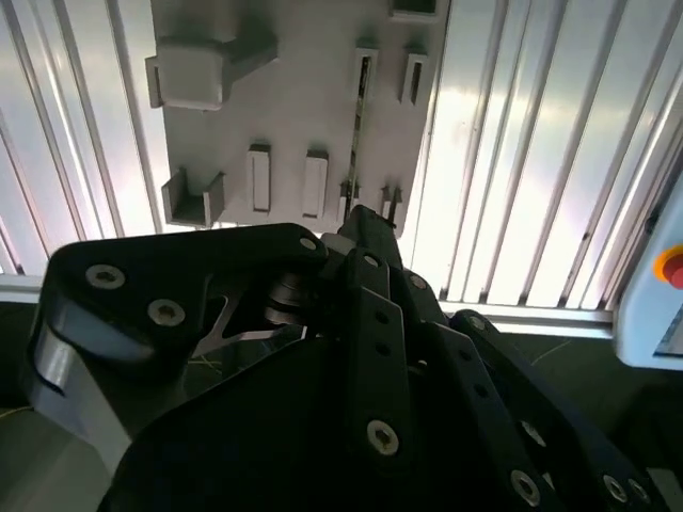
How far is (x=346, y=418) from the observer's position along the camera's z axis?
6.7 centimetres

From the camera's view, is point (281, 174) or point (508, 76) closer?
point (508, 76)

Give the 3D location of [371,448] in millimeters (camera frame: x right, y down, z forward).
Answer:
(5, 30, 64)

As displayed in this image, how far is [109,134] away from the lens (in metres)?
0.35

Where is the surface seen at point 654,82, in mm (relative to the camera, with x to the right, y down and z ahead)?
(234, -127, 311)

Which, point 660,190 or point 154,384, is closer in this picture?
point 154,384

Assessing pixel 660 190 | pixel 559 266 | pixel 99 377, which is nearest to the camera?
pixel 99 377

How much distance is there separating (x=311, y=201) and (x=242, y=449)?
1.006 feet

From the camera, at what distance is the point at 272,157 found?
348mm

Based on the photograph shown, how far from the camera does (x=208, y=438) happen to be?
0.201 ft

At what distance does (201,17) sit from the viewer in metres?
0.30

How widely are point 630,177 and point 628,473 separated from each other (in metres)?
0.34

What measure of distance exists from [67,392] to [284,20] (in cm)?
29.0

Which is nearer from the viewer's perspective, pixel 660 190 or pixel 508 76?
pixel 508 76

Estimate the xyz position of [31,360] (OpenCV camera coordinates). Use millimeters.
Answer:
(-60, 21, 81)

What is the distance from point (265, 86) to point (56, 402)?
11.20 inches

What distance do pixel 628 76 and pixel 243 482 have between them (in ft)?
1.24

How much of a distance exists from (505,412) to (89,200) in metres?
0.41

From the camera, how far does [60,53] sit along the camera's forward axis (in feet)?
1.06

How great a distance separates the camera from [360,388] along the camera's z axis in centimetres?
7.4

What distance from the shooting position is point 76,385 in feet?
0.24

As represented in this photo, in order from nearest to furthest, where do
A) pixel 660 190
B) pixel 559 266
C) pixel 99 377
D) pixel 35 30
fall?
1. pixel 99 377
2. pixel 35 30
3. pixel 660 190
4. pixel 559 266

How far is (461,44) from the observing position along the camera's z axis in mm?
305
